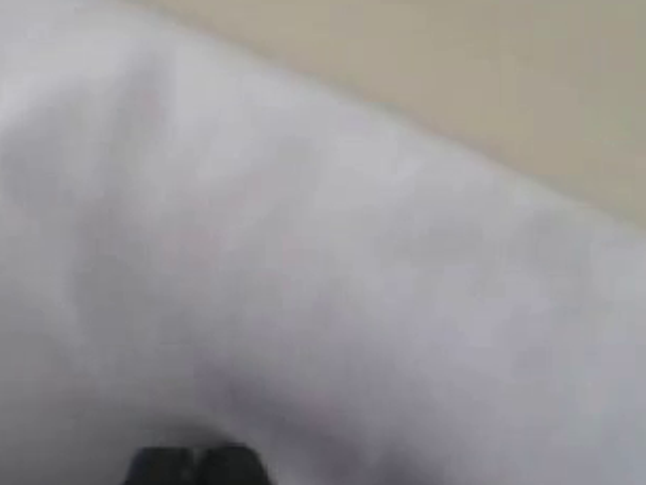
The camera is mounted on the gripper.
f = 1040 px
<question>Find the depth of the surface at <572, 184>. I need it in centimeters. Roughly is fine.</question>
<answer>14cm</answer>
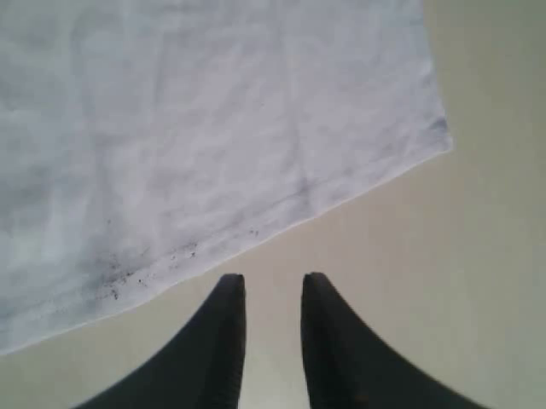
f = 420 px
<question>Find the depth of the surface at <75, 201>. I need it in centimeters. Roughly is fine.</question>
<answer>22cm</answer>
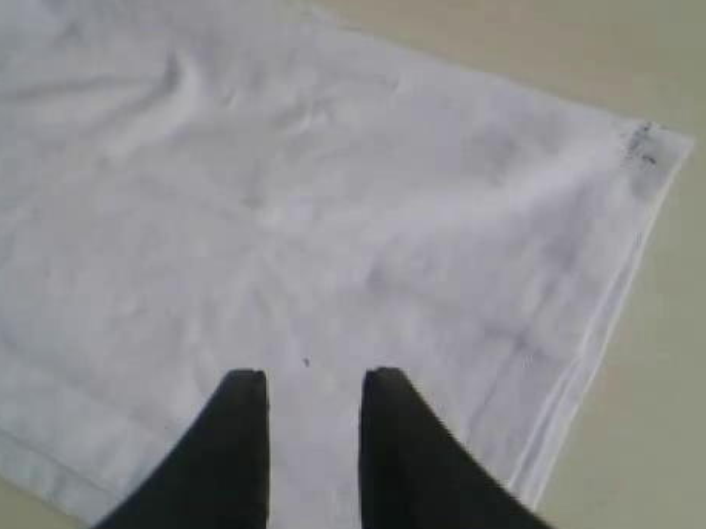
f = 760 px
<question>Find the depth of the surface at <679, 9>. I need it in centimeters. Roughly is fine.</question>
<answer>35cm</answer>
